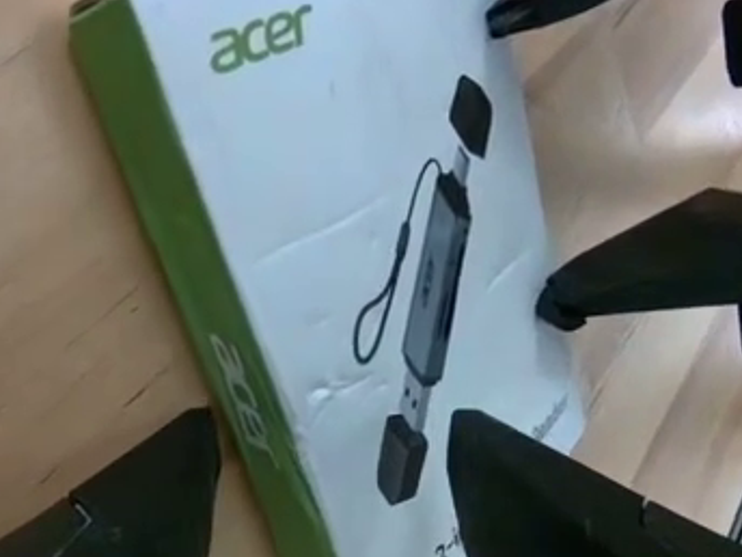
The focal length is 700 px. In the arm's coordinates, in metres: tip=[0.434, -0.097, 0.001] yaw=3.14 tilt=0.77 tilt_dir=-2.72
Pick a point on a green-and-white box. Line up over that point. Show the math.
Green-and-white box: at (303, 80)
Spot straight below the gripper: (345, 447)
Gap right in the picture: about -0.011 m
Gap up in the picture: about 0.053 m
Picture right, in the arm's axes = (cos(yaw), sin(yaw)) = (cos(3.14), sin(3.14)) = (-1.000, 0.002)
Picture up, in the arm's axes = (-sin(yaw), cos(yaw)) = (-0.002, -1.000)
Move = gap right * picture right + gap up * picture up = -0.011 * (-1.000, 0.002) + 0.053 * (-0.002, -1.000) = (0.011, -0.053) m
Target = tip + move = (0.434, -0.097) + (0.011, -0.053) = (0.445, -0.150) m
Distance to move = sqrt(0.011^2 + (-0.053)^2) = 0.054 m
Lined up already (within 0.02 m)? 0.054 >= 0.02, so no
